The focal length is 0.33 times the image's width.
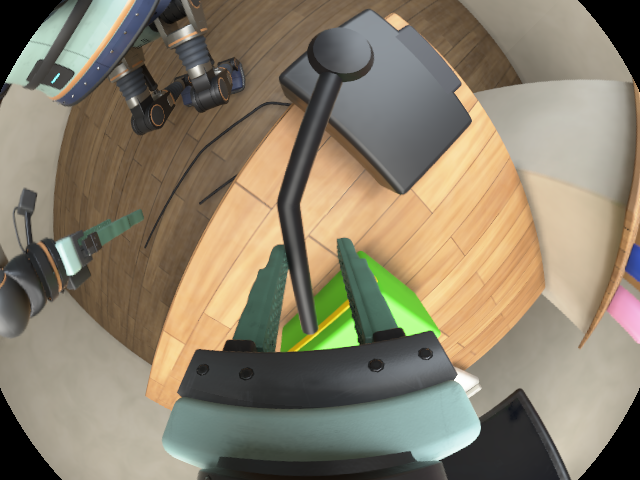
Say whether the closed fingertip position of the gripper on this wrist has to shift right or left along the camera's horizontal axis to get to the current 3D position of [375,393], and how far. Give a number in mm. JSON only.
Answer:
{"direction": "right", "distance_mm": 20}

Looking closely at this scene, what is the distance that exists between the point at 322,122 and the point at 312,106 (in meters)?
0.012

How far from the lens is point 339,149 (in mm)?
322

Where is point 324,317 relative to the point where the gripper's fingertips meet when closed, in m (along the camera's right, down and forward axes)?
(0.014, 0.123, 0.176)

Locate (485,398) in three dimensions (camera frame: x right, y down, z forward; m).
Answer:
(1.487, 1.424, 1.104)

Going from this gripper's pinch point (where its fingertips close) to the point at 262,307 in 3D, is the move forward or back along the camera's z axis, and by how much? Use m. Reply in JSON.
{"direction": "back", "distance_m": 0.074}

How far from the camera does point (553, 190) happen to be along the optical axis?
25.5 centimetres

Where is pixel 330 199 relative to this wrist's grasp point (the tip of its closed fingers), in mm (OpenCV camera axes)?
(24, -77, 186)

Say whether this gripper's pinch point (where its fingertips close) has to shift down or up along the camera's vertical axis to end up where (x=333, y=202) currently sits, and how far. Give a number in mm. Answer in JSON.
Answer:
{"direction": "up", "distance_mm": 72}

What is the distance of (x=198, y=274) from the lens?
397 mm

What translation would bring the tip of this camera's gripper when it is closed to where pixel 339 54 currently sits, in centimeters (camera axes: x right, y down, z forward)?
(1.8, -12.0, -7.4)

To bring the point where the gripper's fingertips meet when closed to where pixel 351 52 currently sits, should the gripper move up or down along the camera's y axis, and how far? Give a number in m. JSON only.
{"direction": "up", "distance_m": 0.123}

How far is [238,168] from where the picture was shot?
1.002 m

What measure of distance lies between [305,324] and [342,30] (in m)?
0.227

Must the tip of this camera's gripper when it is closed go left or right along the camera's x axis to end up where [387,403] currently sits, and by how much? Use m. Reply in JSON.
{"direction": "right", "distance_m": 0.022}

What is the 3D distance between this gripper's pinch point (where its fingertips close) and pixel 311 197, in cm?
20.0

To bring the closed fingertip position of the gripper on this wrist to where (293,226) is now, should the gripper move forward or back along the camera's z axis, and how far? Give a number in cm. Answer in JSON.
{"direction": "back", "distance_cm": 2.8}

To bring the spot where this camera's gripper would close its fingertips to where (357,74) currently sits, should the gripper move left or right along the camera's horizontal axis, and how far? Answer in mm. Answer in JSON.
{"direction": "right", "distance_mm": 29}

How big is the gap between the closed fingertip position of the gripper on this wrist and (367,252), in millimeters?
251
